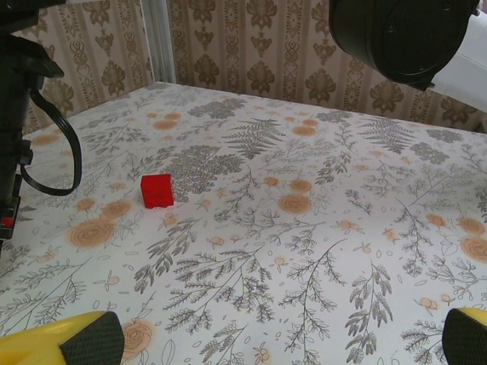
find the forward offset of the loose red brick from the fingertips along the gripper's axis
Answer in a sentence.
The remaining forward travel before the fingers are even with the loose red brick is 0.265 m.
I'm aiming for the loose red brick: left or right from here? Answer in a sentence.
Measured against the claw, the loose red brick lies left.
